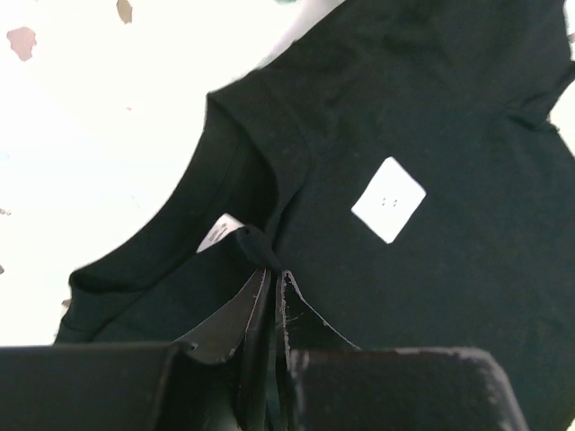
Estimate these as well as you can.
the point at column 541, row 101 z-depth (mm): 292
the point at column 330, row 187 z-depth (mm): 243
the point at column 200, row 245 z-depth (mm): 219
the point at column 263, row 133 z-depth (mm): 195
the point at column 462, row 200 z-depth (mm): 295
